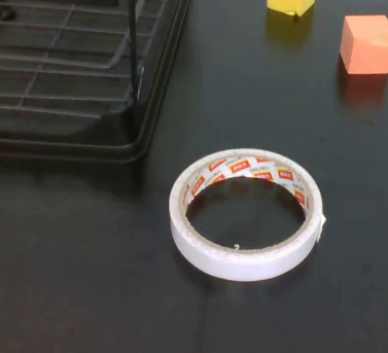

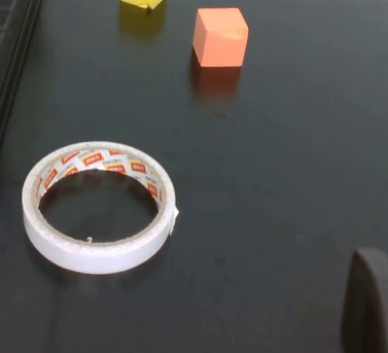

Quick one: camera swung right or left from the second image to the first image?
left
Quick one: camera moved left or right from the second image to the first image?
left
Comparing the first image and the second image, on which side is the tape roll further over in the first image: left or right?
right
